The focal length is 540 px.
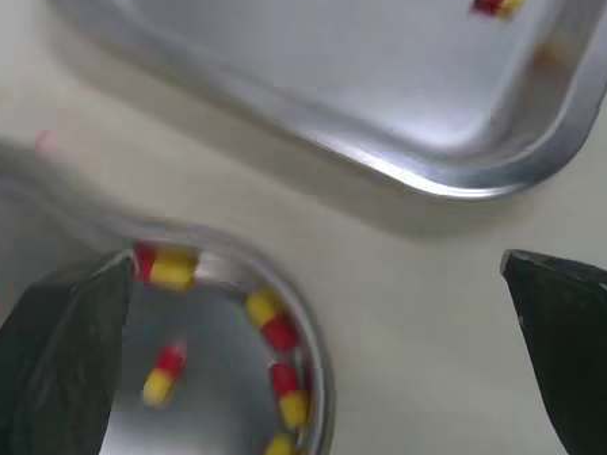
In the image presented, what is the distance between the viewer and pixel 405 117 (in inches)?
8.08

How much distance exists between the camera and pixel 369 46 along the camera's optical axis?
218 millimetres

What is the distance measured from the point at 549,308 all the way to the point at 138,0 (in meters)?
0.21

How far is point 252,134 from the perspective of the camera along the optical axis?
0.20 m

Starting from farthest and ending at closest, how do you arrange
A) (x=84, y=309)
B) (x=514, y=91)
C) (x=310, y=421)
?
(x=514, y=91), (x=310, y=421), (x=84, y=309)

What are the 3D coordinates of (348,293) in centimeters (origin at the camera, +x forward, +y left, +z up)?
(17.7, -1.4, -2.1)

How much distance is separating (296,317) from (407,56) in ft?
0.39

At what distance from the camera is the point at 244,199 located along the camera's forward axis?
0.19 meters

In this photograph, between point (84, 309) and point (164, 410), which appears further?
point (164, 410)

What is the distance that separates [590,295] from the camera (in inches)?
3.05

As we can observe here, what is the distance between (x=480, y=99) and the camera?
209 mm

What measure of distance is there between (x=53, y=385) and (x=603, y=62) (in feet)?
0.65

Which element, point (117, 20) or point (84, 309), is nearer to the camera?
point (84, 309)

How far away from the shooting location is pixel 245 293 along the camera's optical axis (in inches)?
6.92

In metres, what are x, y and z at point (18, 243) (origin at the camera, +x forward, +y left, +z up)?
(0.185, 0.102, -0.006)

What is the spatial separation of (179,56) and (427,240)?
0.349 feet

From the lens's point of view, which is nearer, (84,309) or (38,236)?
(84,309)

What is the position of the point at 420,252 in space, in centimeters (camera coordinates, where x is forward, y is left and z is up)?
(18.2, -3.9, -0.8)

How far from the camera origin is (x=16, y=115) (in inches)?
7.93

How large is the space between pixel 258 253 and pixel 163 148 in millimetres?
59

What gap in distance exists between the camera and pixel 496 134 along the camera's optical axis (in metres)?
0.20

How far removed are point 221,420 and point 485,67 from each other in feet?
0.54

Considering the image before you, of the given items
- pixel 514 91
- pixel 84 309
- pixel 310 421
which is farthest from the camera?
pixel 514 91
